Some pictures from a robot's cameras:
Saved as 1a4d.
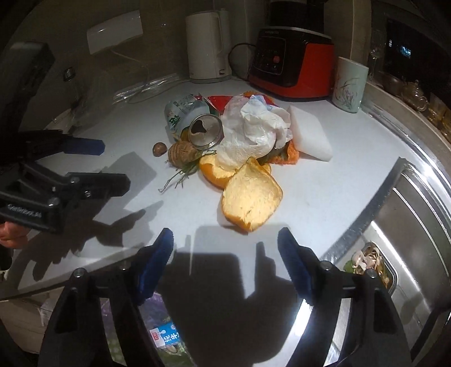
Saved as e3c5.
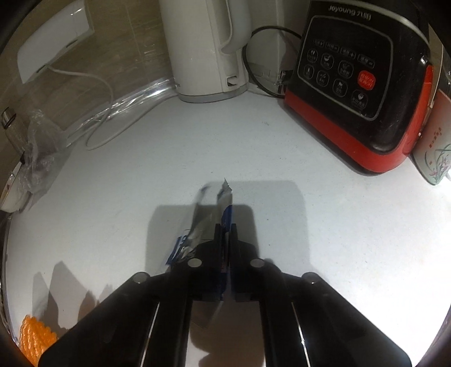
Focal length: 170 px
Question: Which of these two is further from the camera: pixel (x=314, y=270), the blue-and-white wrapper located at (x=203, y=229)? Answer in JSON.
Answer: {"answer": "blue-and-white wrapper located at (x=203, y=229)"}

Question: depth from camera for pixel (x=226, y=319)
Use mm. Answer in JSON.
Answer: {"answer_mm": 100}

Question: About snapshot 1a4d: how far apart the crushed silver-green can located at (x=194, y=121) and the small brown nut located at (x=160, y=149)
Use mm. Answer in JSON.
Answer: {"answer_mm": 76}

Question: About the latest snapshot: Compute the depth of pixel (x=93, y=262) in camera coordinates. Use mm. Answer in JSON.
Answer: {"answer_mm": 133}

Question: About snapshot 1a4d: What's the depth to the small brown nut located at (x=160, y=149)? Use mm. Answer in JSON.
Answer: {"answer_mm": 249}

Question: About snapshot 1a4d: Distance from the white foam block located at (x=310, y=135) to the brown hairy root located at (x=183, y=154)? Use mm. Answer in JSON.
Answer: {"answer_mm": 171}

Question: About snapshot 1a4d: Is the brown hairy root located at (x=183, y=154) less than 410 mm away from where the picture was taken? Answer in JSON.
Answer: {"answer": true}

